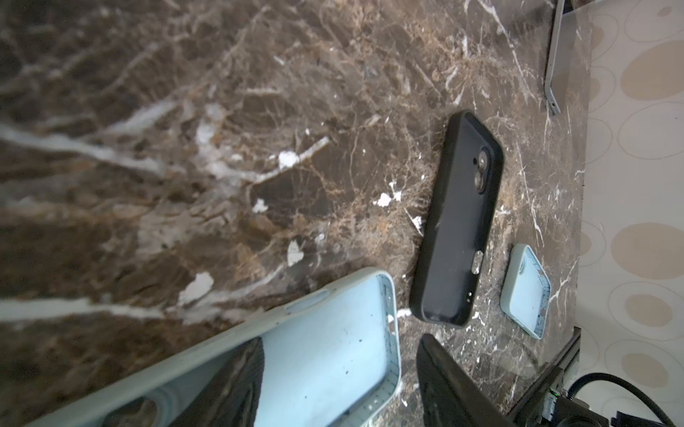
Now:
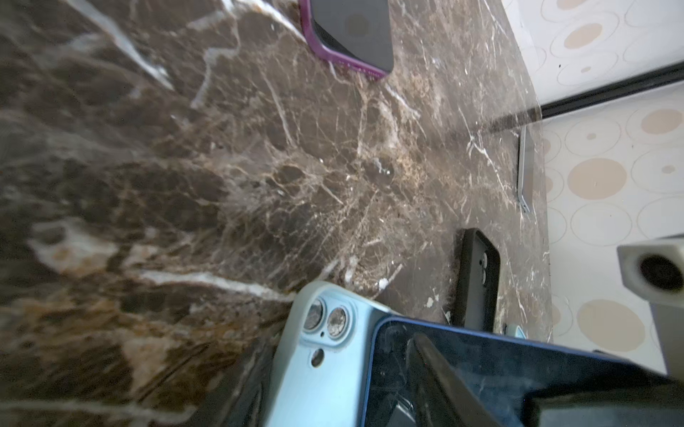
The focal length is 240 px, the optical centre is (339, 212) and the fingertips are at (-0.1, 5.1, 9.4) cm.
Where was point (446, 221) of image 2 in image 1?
[418, 95]
